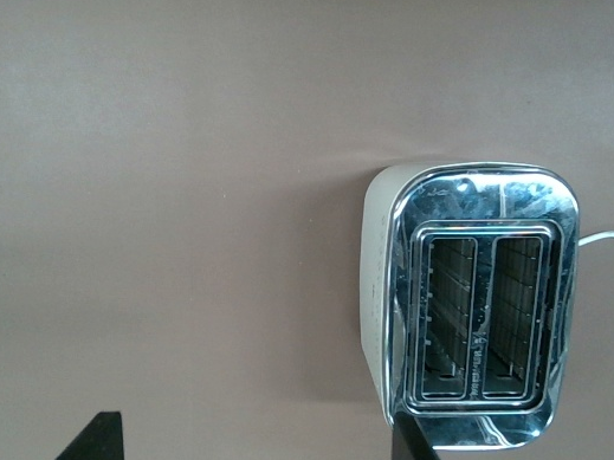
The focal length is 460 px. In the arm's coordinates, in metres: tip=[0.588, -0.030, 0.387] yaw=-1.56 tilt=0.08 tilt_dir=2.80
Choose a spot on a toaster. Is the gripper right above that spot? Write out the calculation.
Toaster: at (478, 298)
Where the gripper would land: (288, 246)
Error right in the picture ≈ 0.160 m
Error up in the picture ≈ -0.015 m
Picture right, in the arm's axes = (cos(yaw), sin(yaw)) = (cos(-1.56), sin(-1.56)) = (0.011, -1.000)
Picture up, in the arm's axes = (-sin(yaw), cos(yaw)) = (1.000, 0.011)
Move = error right × picture right + error up × picture up = 0.160 × (0.011, -1.000) + (-0.015) × (1.000, 0.011) = (-0.013, -0.160) m
New position = tip + move = (0.588, -0.030) + (-0.013, -0.160) = (0.575, -0.190) m
Length of the move = √((-0.013)² + (-0.160)²) = 0.161 m
Lined up (within 0.02 m)? 0.161 ≥ 0.02, so no
